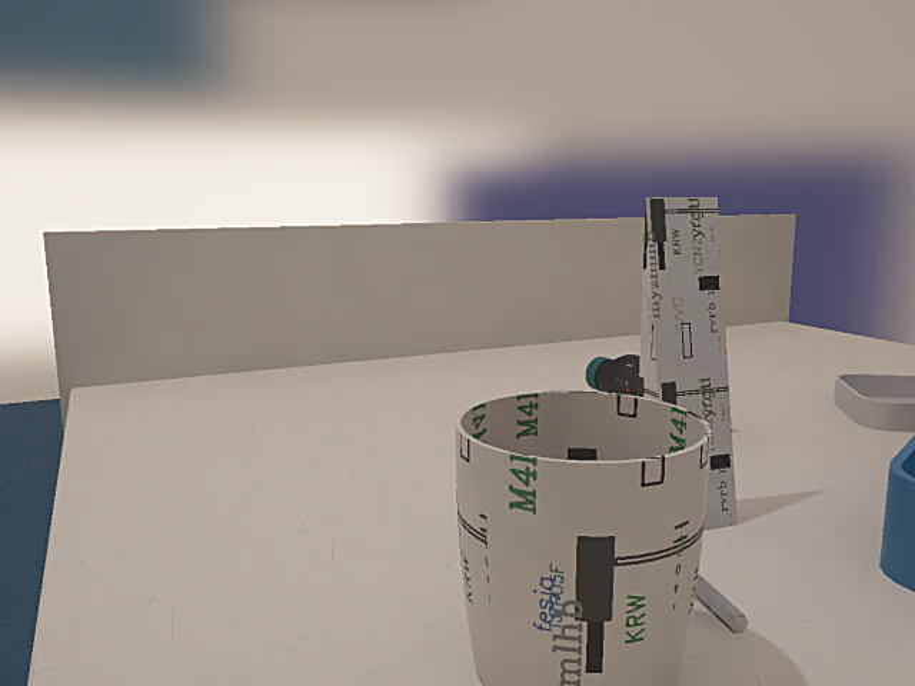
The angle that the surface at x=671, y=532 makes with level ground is 88°.
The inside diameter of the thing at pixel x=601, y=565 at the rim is 3 inches.
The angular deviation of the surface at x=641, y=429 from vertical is 1°.
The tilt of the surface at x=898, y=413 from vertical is 0°.
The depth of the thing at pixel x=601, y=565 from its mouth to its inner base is 4 inches.
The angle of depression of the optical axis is 11°.
